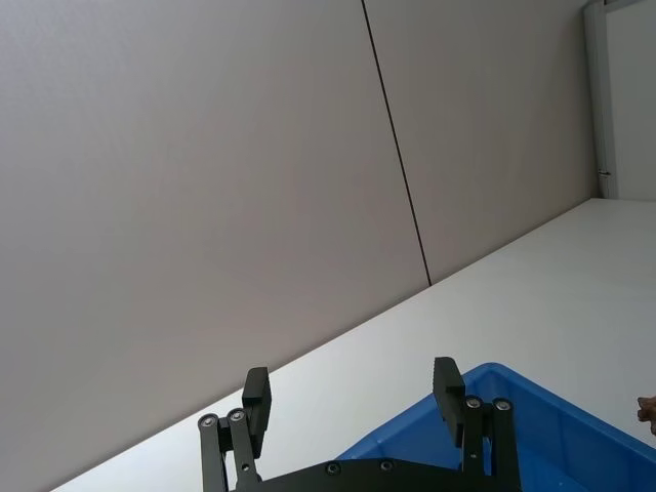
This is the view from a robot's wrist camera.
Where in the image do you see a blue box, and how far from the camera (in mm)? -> (543, 415), 299mm
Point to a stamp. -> Not in this picture.
